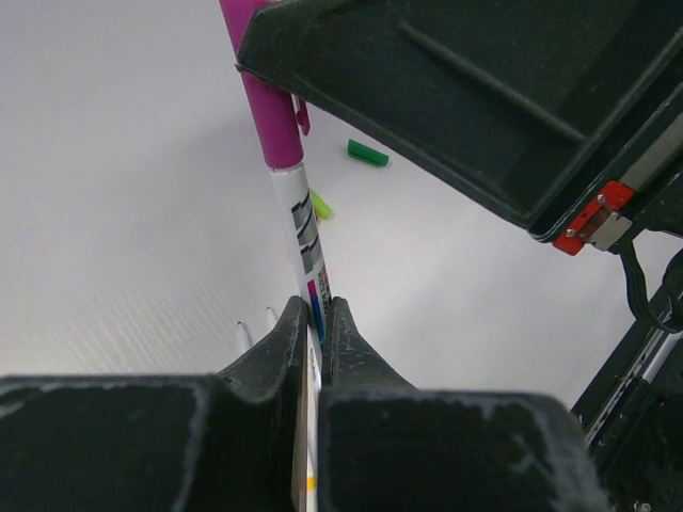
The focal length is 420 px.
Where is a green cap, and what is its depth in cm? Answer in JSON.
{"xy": [359, 152], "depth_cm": 39.5}
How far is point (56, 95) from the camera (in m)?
0.341
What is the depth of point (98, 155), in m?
0.332
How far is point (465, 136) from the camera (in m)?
0.098
